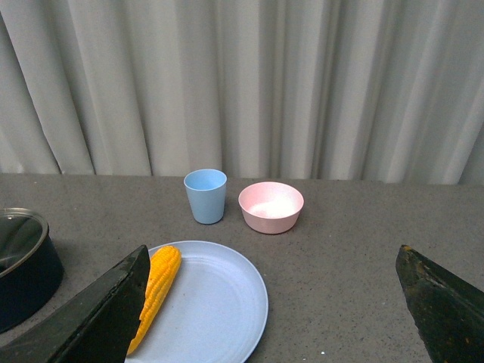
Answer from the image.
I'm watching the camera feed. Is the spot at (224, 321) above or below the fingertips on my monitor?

below

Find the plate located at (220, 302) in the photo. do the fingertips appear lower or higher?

higher

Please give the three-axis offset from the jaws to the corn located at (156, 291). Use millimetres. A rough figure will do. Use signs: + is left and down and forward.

+119, +241, +189

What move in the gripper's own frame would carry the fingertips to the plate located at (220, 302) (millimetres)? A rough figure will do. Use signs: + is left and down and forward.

+39, +275, +199

